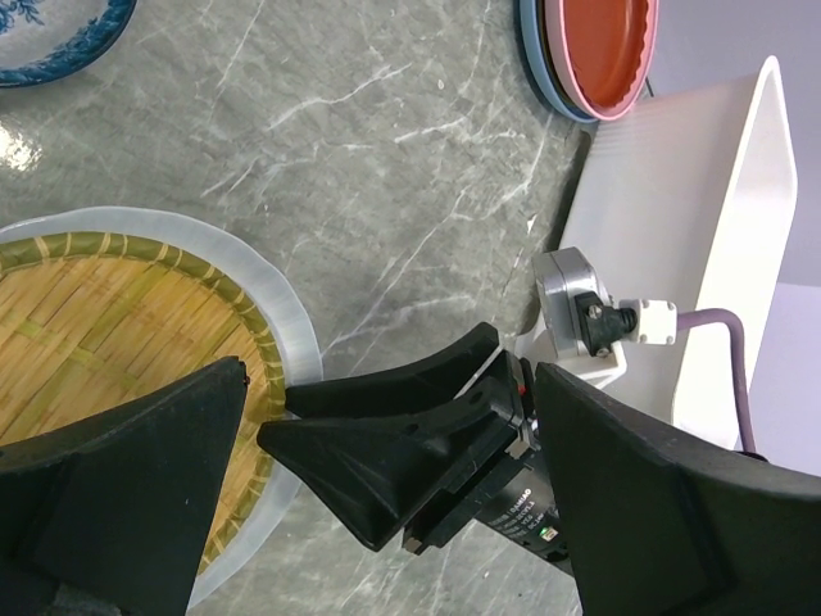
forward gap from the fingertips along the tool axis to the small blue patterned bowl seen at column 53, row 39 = 11.9cm
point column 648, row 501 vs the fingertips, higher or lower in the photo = lower
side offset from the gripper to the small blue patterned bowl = 13.2cm left
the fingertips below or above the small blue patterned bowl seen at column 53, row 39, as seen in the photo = below
